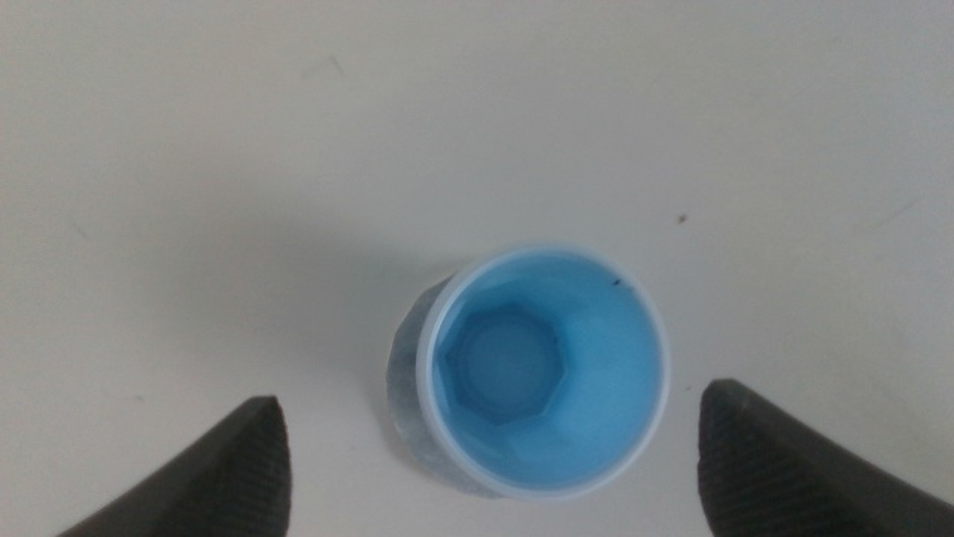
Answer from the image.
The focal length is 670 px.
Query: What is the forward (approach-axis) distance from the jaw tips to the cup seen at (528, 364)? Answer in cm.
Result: 12.4 centimeters
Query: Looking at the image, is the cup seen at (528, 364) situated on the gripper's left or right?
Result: right
